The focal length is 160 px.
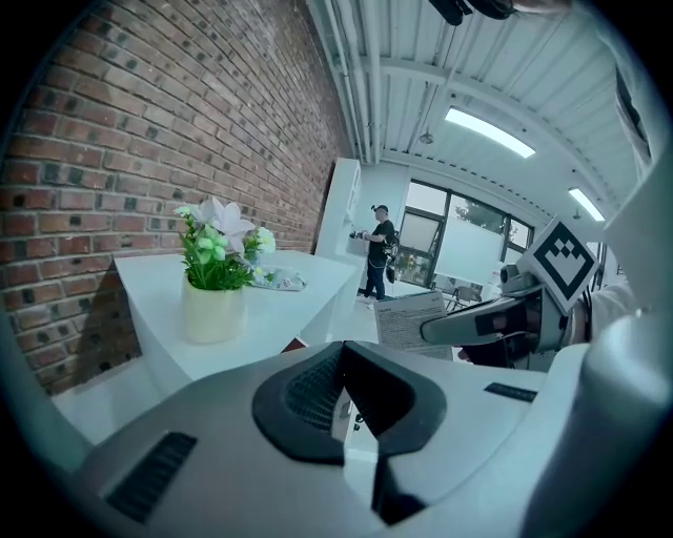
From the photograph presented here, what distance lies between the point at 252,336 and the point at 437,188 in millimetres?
3733

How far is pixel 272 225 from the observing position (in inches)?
40.83

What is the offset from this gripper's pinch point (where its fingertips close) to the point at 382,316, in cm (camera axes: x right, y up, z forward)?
(4.8, -0.8, 8.3)

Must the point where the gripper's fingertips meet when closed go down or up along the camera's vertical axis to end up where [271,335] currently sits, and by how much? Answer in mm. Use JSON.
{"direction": "down", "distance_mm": 59}

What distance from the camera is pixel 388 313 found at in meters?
0.189

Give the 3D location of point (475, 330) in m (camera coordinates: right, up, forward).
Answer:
(0.125, -0.057, 0.112)

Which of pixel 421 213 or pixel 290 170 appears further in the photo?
pixel 421 213

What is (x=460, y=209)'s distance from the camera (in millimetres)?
2723

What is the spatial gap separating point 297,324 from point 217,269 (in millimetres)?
184

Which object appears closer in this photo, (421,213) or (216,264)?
(216,264)

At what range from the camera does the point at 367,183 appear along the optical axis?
8.981 feet

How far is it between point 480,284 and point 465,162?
99.84 inches

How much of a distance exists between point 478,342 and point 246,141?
3.333 feet

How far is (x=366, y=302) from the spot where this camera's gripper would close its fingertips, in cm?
256.9

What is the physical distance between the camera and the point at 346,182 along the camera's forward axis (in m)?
1.690

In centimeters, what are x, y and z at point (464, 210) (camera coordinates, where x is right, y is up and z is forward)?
(263.3, 120.5, 271.1)

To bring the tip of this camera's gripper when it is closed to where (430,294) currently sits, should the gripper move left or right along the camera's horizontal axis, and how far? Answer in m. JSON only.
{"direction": "right", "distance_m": 0.100}

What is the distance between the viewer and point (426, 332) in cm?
15.7

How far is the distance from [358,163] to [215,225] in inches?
77.13

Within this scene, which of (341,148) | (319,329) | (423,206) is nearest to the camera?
(319,329)

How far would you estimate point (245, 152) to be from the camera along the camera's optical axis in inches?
24.31

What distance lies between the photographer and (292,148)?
3.110 feet

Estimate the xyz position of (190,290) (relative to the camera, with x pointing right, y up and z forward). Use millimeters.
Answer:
(-187, -29, 159)

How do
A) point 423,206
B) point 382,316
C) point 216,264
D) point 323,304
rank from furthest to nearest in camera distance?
1. point 423,206
2. point 323,304
3. point 382,316
4. point 216,264

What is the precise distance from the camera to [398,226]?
2.789m

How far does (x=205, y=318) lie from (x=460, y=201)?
398.8 centimetres

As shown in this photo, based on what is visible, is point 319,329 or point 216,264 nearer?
point 216,264
